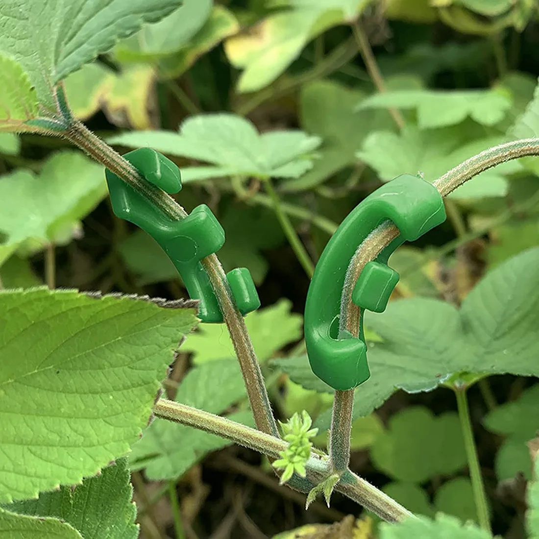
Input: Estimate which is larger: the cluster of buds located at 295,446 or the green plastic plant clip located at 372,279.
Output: green plastic plant clip
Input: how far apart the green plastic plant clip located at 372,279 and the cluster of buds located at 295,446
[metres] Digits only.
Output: 0.031
